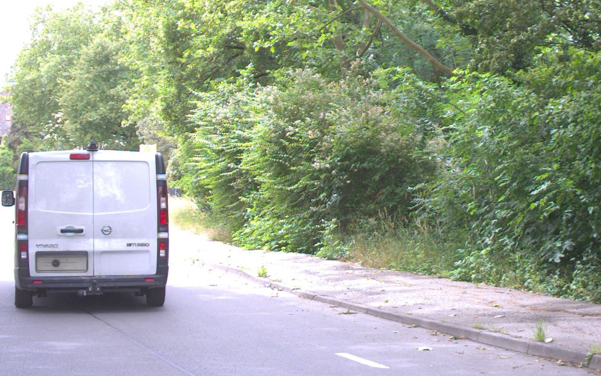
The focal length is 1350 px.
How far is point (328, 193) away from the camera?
25.7 metres

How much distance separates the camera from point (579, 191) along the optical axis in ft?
53.4

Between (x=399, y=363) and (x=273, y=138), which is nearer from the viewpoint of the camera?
(x=399, y=363)

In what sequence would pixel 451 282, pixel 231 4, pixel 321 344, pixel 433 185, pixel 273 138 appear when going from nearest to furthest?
pixel 321 344 → pixel 451 282 → pixel 433 185 → pixel 273 138 → pixel 231 4

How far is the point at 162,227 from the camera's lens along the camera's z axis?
51.6 feet

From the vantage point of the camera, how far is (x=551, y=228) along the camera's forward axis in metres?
17.4

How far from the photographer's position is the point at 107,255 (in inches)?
612

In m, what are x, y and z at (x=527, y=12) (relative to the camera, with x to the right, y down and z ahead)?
(3.31, -2.54, 19.69)

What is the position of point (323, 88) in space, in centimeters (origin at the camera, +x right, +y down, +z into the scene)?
(54, -235, 3206)

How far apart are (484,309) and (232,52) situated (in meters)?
21.7

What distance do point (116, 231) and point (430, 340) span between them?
4.25m

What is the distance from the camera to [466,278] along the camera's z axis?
60.5ft

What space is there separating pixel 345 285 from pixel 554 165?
3358mm

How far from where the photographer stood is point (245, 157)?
106 feet

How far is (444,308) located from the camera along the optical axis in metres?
15.4

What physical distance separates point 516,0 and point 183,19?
16.7 m

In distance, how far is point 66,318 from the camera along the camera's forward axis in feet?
50.8

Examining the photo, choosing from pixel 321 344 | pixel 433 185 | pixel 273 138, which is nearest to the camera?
pixel 321 344

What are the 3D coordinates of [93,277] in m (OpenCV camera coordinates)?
(-2.39, 1.03, 15.53)

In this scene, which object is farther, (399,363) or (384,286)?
(384,286)

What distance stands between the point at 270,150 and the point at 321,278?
7.56 m

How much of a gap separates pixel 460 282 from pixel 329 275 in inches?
108

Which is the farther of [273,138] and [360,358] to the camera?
[273,138]
